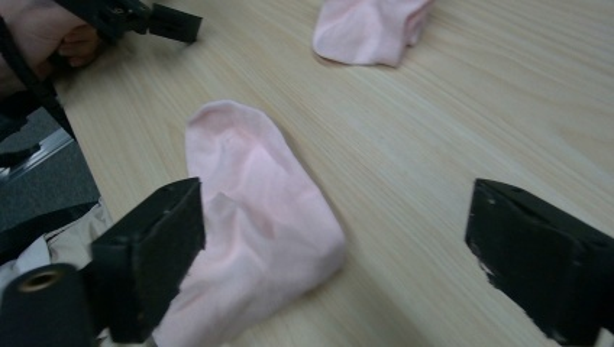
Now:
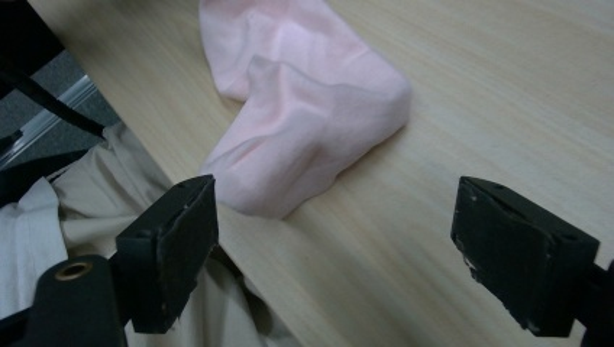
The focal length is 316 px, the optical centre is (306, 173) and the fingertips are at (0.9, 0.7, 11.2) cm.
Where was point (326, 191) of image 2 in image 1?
[266, 320]
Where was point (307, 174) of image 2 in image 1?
[243, 316]
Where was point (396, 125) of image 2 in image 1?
[327, 274]
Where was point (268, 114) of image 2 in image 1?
[221, 254]
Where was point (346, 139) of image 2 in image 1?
[279, 289]
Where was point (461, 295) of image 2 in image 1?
out of view
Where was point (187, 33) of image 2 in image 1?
[176, 139]
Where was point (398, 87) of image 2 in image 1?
[332, 240]
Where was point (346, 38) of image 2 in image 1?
[301, 179]
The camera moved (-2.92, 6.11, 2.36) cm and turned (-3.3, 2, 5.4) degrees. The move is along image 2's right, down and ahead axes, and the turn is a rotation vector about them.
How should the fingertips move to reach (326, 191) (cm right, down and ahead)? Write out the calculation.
Same point in image 1: (266, 320)
Lens distortion: small
Corrected for the turn = (266, 320) rotated by (3.3, -2, -5.4) degrees = (269, 303)
Disparity in y = 303 − 191 = 112 px
Pixels from centre = 303 − 173 = 130 px
Depth = (focal length × move down − pixels from centre × move ahead) ÷ disparity = (316 × 6.11 − 130 × 2.36) ÷ 112 = (1930.76 − 306.8) ÷ 112 = 1623.96 ÷ 112 = 14.5 cm
Right of the camera = (x − centre x) × depth ÷ focal length = (326 − 306) × 14.5 ÷ 316 = 0.9 cm
Down from the camera = (y − centre y) × depth ÷ focal length = (191 − 173) × 14.5 ÷ 316 = 0.8 cm
Offset = (right, down, depth) − fingertips = (0.9, 0.8, 14.5) − (0.9, 0.7, 11.2) = (0.0, 0.1, 3.3) cm
Would closing now pinch that exact spot? no
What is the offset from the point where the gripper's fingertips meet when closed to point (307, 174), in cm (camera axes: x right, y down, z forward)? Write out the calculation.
Same point in image 1: (243, 316)
Lens distortion: small
Corrected for the turn = (243, 316) rotated by (3.3, -2, -5.4) degrees = (246, 301)
Disparity in y = 301 − 174 = 127 px
Pixels from centre = 301 − 173 = 128 px
Depth = (focal length × move down − pixels from centre × move ahead) ÷ disparity = (316 × 6.11 − 128 × 2.36) ÷ 127 = (1930.76 − 302.08) ÷ 127 = 1628.68 ÷ 127 = 12.8 cm
Right of the camera = (x − centre x) × depth ÷ focal length = (307 − 306) × 12.8 ÷ 316 = 0.0 cm
Down from the camera = (y − centre y) × depth ÷ focal length = (174 − 173) × 12.8 ÷ 316 = 0.0 cm
Offset = (right, down, depth) − fingertips = (0.0, 0.0, 12.8) − (0.9, 0.7, 11.2) = (-0.9, -0.7, 1.6) cm
Would closing now pinch that exact spot? no
